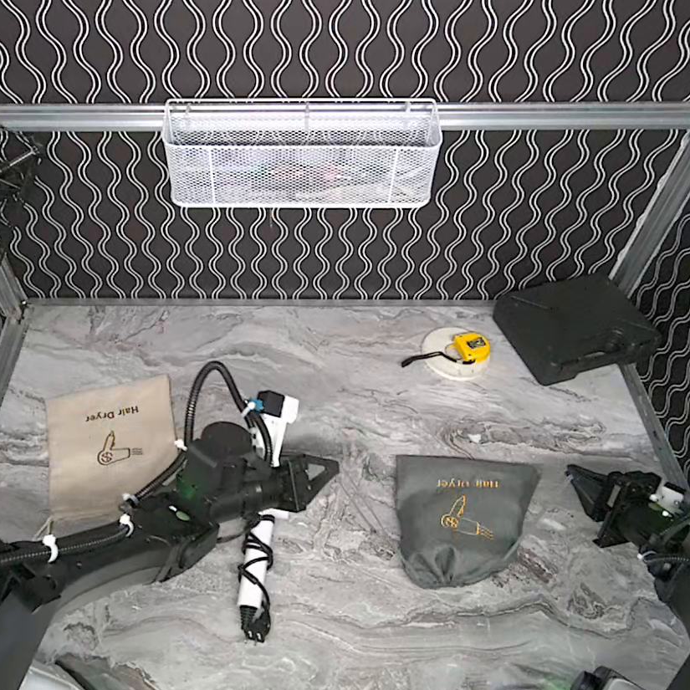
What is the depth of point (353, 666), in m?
0.818
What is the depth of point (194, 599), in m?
0.875
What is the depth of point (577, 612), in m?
0.859
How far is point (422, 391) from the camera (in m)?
1.106
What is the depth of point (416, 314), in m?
1.221
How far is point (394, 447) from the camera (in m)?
1.042
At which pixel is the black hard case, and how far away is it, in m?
(595, 320), 1.143 m
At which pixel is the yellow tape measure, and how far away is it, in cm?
(473, 347), 112.8 cm
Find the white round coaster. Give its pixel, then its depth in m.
(440, 339), 1.168 m
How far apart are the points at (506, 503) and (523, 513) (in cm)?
2.9
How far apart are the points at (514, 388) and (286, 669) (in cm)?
61.9
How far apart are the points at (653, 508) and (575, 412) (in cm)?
33.7
